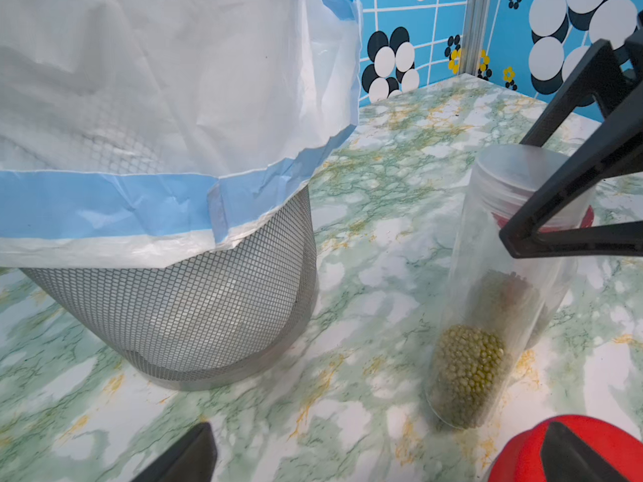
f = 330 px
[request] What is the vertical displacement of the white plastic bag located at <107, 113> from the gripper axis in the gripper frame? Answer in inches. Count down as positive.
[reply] -2.9
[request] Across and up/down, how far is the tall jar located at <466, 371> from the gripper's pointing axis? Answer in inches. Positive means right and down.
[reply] [+2.4, +2.8]
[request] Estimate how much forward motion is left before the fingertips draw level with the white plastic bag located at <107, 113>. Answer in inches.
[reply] 2.8
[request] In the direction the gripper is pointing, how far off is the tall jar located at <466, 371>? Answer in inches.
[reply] 3.7
